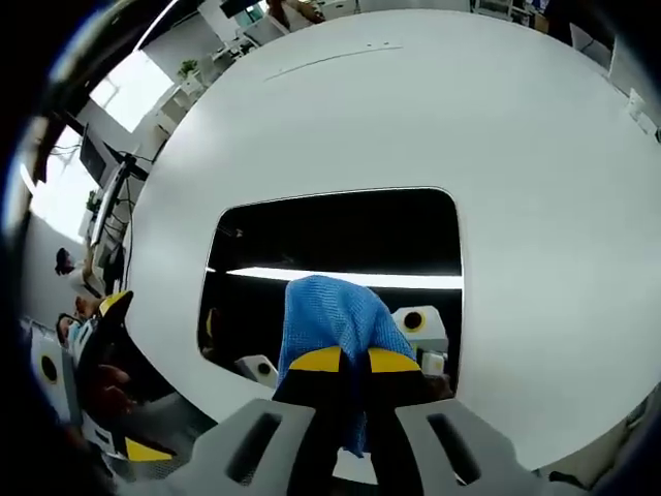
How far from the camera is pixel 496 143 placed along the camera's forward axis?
143 millimetres

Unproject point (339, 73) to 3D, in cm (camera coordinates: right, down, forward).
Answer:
(-0.3, -26.4, 24.4)

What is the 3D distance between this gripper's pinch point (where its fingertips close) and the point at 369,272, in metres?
0.044

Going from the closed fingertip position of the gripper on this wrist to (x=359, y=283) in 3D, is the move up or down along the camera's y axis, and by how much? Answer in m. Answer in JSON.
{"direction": "up", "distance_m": 0.035}

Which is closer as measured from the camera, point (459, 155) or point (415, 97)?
point (459, 155)

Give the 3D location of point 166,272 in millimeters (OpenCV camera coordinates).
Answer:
(-224, 27, 213)

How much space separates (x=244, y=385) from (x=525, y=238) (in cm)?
24.2

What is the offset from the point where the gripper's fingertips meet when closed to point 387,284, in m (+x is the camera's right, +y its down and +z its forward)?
(0.018, -0.034, 0.005)

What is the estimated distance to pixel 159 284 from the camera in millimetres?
213

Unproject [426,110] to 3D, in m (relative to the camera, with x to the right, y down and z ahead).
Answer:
(0.087, -0.144, 0.175)

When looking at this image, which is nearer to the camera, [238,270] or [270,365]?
[270,365]

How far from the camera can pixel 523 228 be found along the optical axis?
0.384 feet

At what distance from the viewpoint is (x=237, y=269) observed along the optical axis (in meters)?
0.173

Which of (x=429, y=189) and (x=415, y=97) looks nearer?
(x=429, y=189)

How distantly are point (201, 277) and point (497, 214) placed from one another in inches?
10.45

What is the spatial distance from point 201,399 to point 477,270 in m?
0.264

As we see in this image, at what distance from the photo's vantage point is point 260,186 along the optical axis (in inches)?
7.80

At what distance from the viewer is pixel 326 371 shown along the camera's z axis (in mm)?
82

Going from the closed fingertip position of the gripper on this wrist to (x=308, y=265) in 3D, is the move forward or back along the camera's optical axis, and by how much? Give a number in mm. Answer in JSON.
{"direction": "forward", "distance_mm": 25}

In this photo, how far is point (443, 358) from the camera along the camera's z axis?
0.352ft

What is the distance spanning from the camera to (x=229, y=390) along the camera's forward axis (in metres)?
0.140

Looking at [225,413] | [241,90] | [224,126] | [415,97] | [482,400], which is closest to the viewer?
[482,400]

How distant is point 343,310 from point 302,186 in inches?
4.67

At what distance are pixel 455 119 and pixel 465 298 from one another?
0.168 metres

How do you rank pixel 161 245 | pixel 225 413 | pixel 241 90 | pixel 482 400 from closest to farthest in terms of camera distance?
pixel 482 400 → pixel 225 413 → pixel 161 245 → pixel 241 90

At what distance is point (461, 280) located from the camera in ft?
0.391

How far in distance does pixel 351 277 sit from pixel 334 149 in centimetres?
12.2
